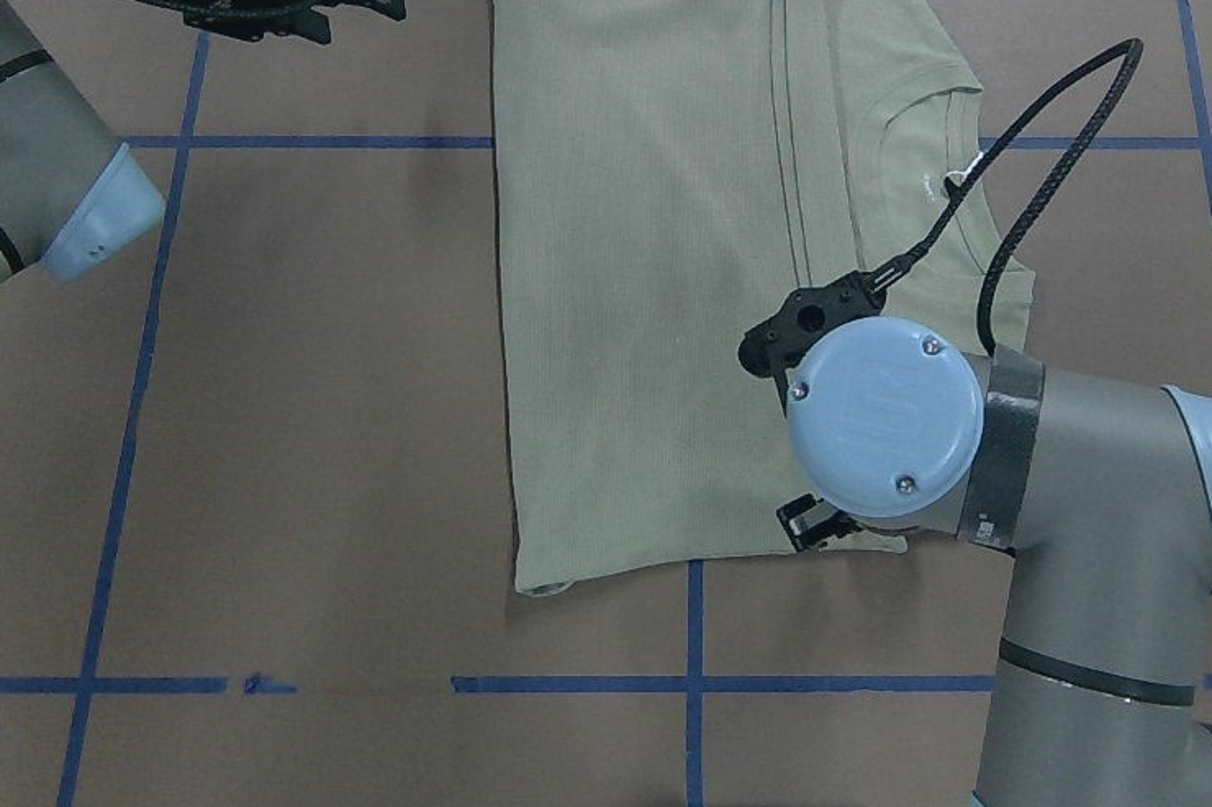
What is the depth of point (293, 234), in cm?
86.5
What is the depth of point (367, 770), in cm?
73.5
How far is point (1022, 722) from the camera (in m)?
0.44
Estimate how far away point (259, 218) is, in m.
0.87
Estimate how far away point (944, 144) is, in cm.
89.0
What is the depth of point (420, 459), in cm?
80.8
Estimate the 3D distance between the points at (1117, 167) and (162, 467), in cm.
74.0
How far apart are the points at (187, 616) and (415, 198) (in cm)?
33.5
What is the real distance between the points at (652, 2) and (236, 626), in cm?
55.1
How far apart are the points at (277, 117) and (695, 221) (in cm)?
34.2
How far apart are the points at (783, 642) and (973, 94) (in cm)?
44.5
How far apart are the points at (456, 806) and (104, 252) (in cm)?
40.3
